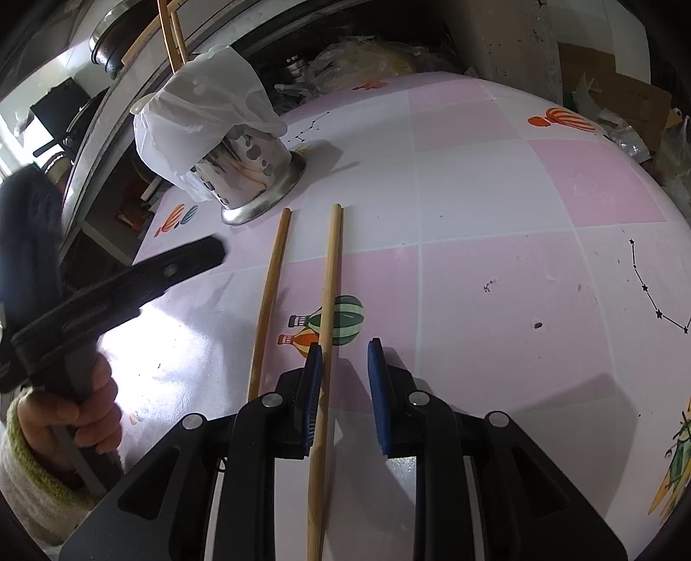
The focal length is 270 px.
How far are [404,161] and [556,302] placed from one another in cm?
15.8

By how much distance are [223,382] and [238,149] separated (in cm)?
19.6

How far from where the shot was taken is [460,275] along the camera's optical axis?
0.428 ft

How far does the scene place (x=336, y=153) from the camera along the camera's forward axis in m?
0.251

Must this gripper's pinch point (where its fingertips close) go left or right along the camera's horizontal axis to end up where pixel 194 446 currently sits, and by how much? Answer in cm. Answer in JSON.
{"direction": "left", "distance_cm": 4.1}

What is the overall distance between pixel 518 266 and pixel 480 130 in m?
0.147

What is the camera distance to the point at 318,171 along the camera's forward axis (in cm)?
24.7

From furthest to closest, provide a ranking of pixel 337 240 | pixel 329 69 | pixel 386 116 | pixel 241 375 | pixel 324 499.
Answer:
pixel 329 69 > pixel 386 116 > pixel 337 240 > pixel 241 375 > pixel 324 499

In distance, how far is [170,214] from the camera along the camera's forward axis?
0.418 metres

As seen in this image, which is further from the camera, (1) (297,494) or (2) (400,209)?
(2) (400,209)

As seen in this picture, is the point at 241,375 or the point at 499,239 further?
the point at 241,375

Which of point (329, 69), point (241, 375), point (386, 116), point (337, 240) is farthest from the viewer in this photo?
point (329, 69)

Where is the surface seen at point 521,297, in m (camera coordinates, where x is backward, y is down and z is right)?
(-0.109, 0.006, 0.088)

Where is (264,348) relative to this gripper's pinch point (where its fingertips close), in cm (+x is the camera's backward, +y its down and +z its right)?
(-3.2, 0.3, -5.1)

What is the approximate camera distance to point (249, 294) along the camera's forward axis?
194 mm

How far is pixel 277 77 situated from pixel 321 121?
548 mm

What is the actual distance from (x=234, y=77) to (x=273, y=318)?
0.662 feet

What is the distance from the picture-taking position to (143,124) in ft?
0.487

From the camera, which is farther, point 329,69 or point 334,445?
point 329,69

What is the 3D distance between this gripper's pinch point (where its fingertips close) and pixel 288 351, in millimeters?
40

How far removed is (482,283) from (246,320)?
154mm

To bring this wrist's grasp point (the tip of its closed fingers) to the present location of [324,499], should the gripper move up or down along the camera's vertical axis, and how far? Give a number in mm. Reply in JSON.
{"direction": "down", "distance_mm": 66}

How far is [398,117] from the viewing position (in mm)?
247

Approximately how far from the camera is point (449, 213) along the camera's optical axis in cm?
15.3

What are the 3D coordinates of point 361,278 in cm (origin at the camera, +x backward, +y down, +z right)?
(-15.7, -0.4, 1.1)

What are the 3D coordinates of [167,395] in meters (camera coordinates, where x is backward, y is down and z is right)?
(-0.179, 0.096, -0.151)

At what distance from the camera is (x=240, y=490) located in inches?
1.67
